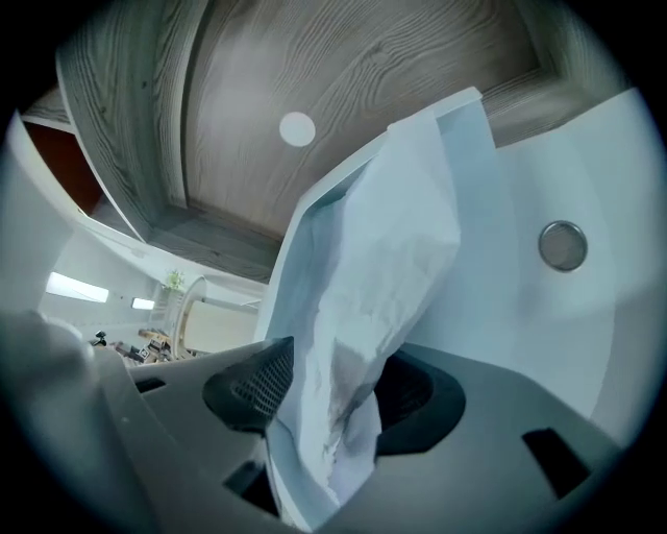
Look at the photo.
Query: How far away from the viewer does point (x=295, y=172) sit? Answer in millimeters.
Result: 232 mm.
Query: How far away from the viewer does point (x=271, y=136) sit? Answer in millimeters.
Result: 173 mm.
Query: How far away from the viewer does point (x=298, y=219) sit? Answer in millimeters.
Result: 182 mm.
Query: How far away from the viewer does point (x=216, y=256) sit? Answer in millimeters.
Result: 330 mm.
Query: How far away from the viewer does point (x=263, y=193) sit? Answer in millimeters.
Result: 276 mm.
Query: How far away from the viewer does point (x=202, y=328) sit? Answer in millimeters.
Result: 689 mm.
